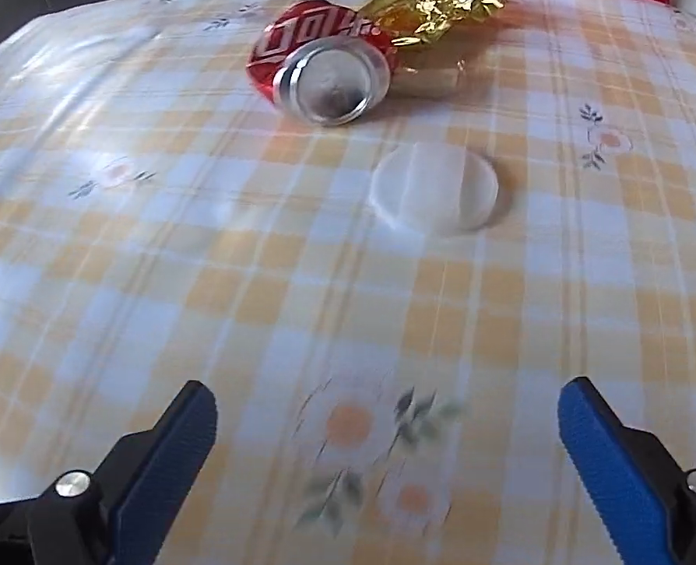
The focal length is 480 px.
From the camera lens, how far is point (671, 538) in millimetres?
55

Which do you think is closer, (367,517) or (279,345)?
(367,517)

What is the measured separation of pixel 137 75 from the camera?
0.368 m

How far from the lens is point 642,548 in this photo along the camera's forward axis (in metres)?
0.061

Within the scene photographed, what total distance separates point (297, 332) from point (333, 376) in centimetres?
2.6

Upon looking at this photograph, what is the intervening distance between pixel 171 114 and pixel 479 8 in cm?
25.5

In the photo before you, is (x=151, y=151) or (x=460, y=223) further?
(x=151, y=151)

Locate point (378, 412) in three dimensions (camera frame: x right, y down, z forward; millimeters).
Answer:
(11, 50, 180)

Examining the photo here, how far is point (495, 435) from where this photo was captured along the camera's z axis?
169 mm

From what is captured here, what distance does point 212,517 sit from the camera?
0.531 feet

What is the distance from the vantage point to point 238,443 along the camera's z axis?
0.586 feet

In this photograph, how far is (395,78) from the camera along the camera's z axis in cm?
29.3

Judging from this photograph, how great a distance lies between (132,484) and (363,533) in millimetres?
107

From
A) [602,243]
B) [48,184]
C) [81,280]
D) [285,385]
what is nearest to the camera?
[285,385]

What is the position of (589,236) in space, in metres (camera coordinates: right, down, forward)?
(0.120, -0.022, 0.216)

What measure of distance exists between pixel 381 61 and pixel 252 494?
231 mm

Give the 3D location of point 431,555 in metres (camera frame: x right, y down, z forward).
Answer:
(0.027, 0.096, 0.146)

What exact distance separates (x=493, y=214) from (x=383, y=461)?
0.132 meters

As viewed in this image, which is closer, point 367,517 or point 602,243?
point 367,517

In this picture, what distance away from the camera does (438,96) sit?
11.58 inches

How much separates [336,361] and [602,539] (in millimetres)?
127

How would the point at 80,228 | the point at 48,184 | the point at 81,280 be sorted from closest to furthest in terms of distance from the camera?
the point at 81,280
the point at 80,228
the point at 48,184

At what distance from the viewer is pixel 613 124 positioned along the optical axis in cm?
26.4
